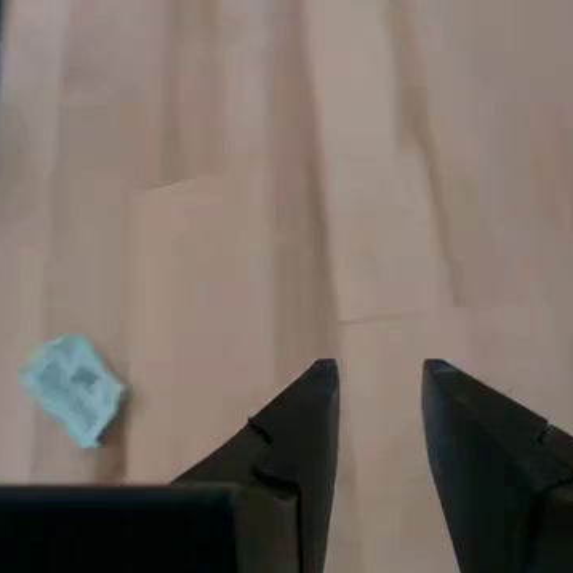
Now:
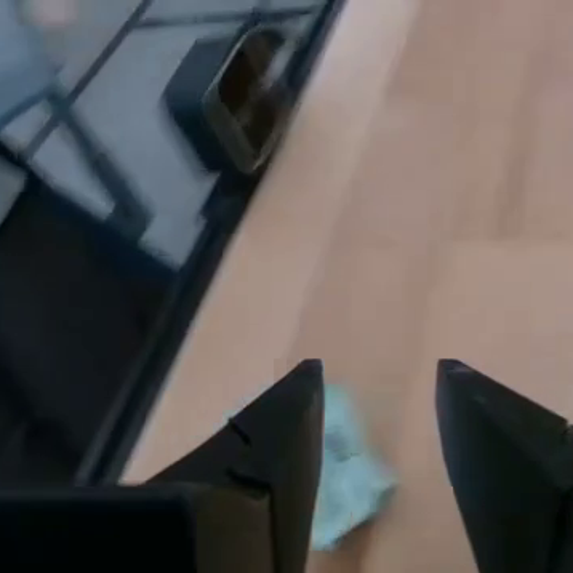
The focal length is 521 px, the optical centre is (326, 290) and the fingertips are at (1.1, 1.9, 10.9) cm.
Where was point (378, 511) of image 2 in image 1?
[120, 411]
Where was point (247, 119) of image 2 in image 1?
out of view
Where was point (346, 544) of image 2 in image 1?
[107, 442]
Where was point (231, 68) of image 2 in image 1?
out of view
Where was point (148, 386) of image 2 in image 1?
out of view
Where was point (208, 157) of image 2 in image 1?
out of view
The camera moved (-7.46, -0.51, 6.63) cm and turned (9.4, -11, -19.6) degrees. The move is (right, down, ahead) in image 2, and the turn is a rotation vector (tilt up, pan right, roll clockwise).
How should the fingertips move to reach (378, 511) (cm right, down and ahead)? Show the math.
In image 1: (120, 411)
Lens distortion: small
With the camera's turn undone = (120, 411) rotated by (-9.4, 11, 19.6) degrees = (180, 434)
Parallax in x = 180 − 378 = -198 px
Pixels from centre = 180 − 326 = -146 px
Depth = (focal length × move right − pixels from centre × move ahead) / parallax = (521 × (-7.46) − (-146) × 6.63) / (-198) = (-3886.66 − (-967.98)) / (-198) = -2918.68 / (-198) = 14.7 cm
Right of the camera = (x − centre x) × depth / focal length = (378 − 326) × 14.7 / 521 = 1.5 cm
Down from the camera = (y − centre y) × depth / focal length = (511 − 290) × 14.7 / 521 = 6.2 cm
Offset = (right, down, depth) − fingertips = (1.5, 6.2, 14.7) − (1.1, 1.9, 10.9) = (0.4, 4.3, 3.8) cm
Between the fingers? no
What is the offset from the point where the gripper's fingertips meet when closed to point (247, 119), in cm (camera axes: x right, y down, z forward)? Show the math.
In image 1: out of view, so can't triangulate
Depth ≈ 22.0 cm
Right of the camera = (x − centre x) × depth / focal length = (247 − 326) × 22.0 / 521 = -3.3 cm
Down from the camera = (y − centre y) × depth / focal length = (119 − 290) × 22.0 / 521 = -7.2 cm
Offset = (right, down, depth) − fingertips = (-3.3, -7.2, 22.0) − (1.1, 1.9, 10.9) = (-4.4, -9.1, 11.1) cm
Between the fingers? no
